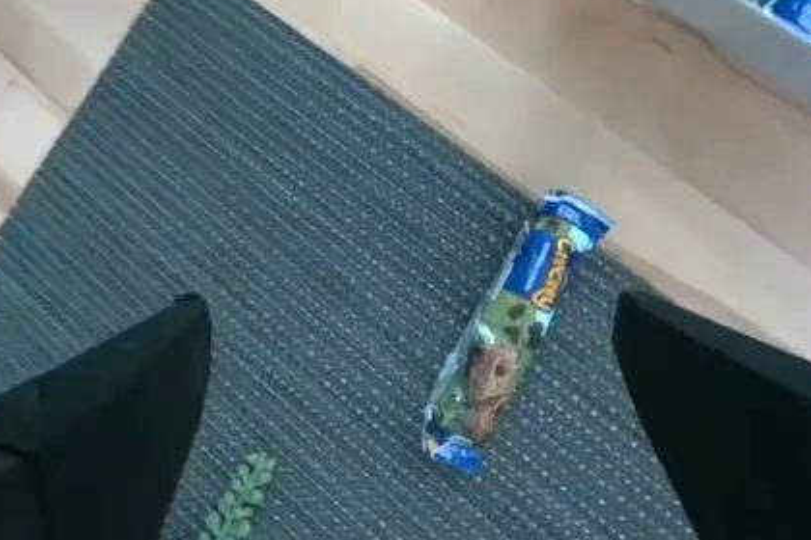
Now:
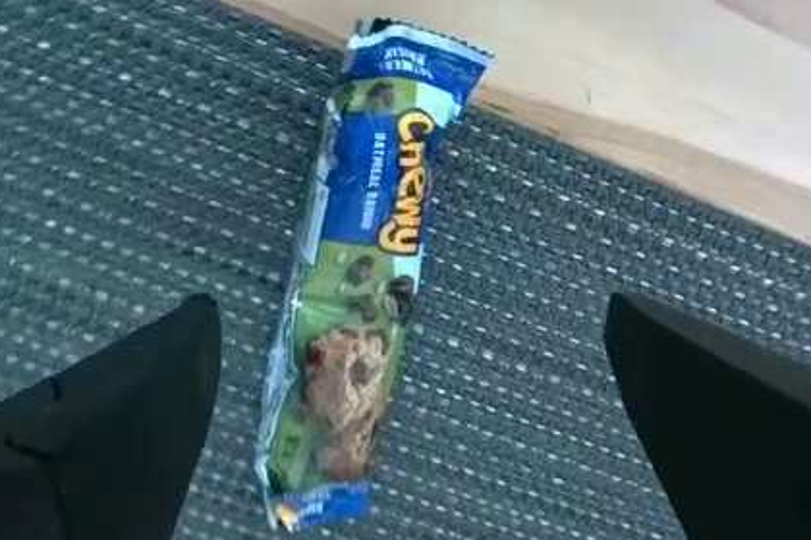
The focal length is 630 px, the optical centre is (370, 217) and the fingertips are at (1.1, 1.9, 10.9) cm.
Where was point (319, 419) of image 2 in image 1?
[470, 389]
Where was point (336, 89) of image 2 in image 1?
[530, 218]
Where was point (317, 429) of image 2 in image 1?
[467, 395]
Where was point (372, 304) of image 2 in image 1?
[518, 333]
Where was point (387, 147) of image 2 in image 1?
[549, 250]
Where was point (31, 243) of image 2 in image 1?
[345, 257]
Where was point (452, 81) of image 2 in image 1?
[590, 230]
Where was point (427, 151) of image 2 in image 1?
[568, 261]
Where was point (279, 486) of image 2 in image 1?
[435, 424]
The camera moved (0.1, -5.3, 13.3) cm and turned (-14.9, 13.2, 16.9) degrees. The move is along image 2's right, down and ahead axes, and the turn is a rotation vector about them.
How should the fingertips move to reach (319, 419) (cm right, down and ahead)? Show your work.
In image 1: (470, 389)
Lens distortion: small
With the camera's turn undone = (470, 389) rotated by (14.9, -13.2, -16.9) degrees = (344, 208)
Shift in y = 208 − 419 = -211 px
Pixels from centre = 208 − 217 = -9 px
Depth = (focal length × move down − pixels from centre × move ahead) ÷ shift = (630 × (-5.3) − (-9) × 13.3) ÷ (-211) = (-3339 − (-119.7)) ÷ (-211) = -3219.3 ÷ (-211) = 15.3 cm
Right of the camera = (x − centre x) × depth ÷ focal length = (319 − 370) × 15.3 ÷ 630 = -1.2 cm
Down from the camera = (y − centre y) × depth ÷ focal length = (419 − 217) × 15.3 ÷ 630 = 4.9 cm
From the fingertips = (right, down, depth) − fingertips = (-1.2, 4.9, 15.3) − (1.1, 1.9, 10.9) = (-2.3, 3.0, 4.4) cm
Between the fingers? no
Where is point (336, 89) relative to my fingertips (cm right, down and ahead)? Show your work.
In image 1: (530, 218)
Lens distortion: small
With the camera's turn undone = (530, 218) rotated by (14.9, -13.2, -16.9) degrees = (355, 28)
Shift in y = 28 − 89 = -61 px
Pixels from centre = 28 − 217 = -189 px
Depth = (focal length × move down − pixels from centre × move ahead) ÷ shift = (630 × (-5.3) − (-189) × 13.3) ÷ (-61) = (-3339 − (-2513.7)) ÷ (-61) = -825.3 ÷ (-61) = 13.5 cm
Right of the camera = (x − centre x) × depth ÷ focal length = (336 − 370) × 13.5 ÷ 630 = -0.7 cm
Down from the camera = (y − centre y) × depth ÷ focal length = (89 − 217) × 13.5 ÷ 630 = -2.7 cm
From the fingertips = (right, down, depth) − fingertips = (-0.7, -2.7, 13.5) − (1.1, 1.9, 10.9) = (-1.8, -4.6, 2.6) cm
Between the fingers? no
